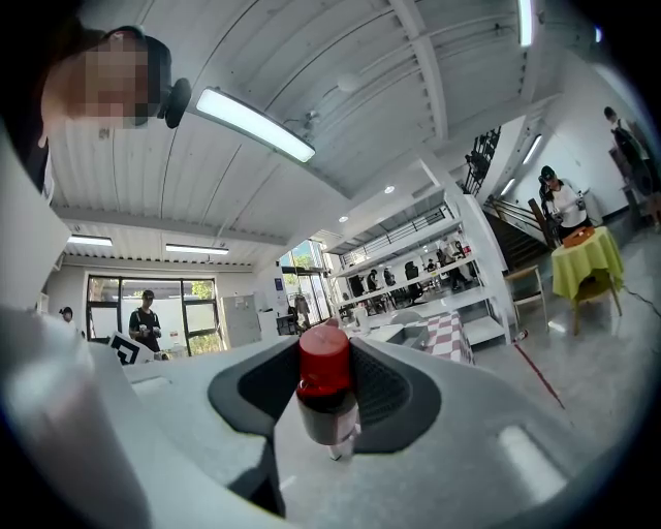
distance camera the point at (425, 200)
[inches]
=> Depth: 66.3 inches.
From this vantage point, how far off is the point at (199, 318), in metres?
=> Looks like 3.466 metres.
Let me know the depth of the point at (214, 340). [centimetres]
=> Approximately 353.0 centimetres.
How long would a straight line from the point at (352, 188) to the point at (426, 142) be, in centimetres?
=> ~148.2 centimetres
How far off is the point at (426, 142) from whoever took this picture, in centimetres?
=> Estimated at 187.3 centimetres.
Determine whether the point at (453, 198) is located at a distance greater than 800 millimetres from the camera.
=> Yep.
